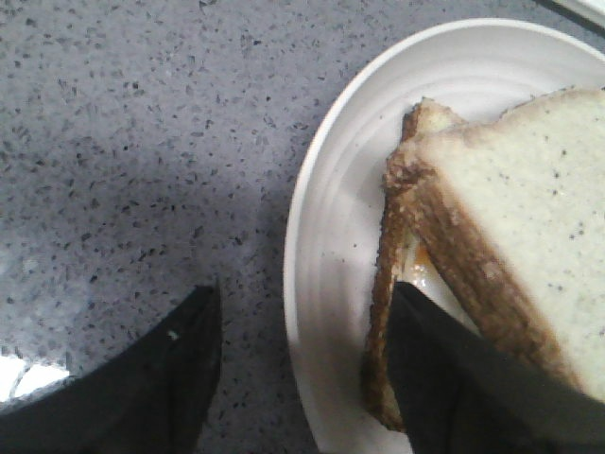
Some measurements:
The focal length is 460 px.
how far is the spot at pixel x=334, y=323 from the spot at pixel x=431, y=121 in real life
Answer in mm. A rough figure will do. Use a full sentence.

The straight-line distance between the spot at pixel x=431, y=121 and the spot at pixel x=334, y=323 is 77 mm.

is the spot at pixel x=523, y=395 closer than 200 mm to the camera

yes

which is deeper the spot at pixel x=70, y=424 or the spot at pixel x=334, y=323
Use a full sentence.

Of the spot at pixel x=70, y=424 and the spot at pixel x=334, y=323, the more distant from the viewpoint is the spot at pixel x=334, y=323.

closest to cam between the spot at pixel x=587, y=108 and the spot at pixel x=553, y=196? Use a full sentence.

Weighing the spot at pixel x=587, y=108 against the spot at pixel x=553, y=196 for camera distance, the nearer is the spot at pixel x=553, y=196.

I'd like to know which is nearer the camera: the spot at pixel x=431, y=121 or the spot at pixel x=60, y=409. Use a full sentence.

Of the spot at pixel x=431, y=121 and the spot at pixel x=60, y=409, nearest the camera position is the spot at pixel x=60, y=409.

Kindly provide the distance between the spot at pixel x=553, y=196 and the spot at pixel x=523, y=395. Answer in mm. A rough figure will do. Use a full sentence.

The vector from the spot at pixel x=553, y=196 to the spot at pixel x=523, y=395 has a length of 85 mm.

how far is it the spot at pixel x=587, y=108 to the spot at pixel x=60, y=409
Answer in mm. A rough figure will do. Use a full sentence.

Going straight from the spot at pixel x=587, y=108 to the spot at pixel x=60, y=409 covers 179 mm.

